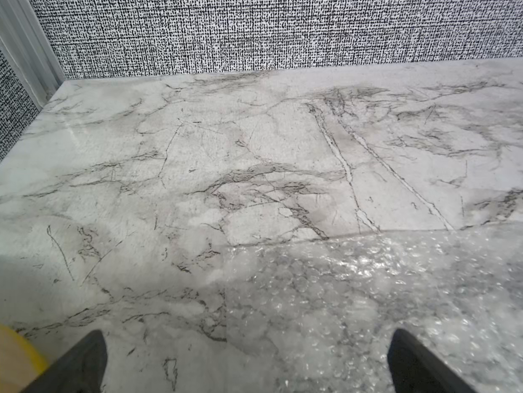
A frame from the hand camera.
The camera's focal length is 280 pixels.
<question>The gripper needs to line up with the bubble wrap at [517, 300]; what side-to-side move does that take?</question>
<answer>Roughly 176 mm to the right.</answer>
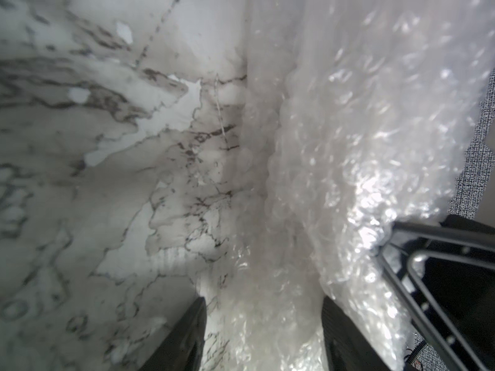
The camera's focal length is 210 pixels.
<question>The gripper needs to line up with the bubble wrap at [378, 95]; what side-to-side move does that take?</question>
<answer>Roughly 36 mm to the right.</answer>
